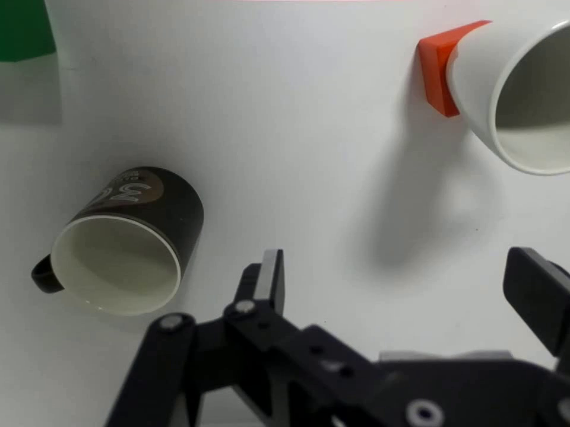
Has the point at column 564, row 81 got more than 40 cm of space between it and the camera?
No.
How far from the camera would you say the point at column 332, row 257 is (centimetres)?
39.9 cm.
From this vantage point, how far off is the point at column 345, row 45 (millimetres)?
306 mm.
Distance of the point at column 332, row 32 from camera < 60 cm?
Yes.
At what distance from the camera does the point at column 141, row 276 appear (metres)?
0.357 m.
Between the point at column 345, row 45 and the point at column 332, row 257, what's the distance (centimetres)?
19.5 cm.
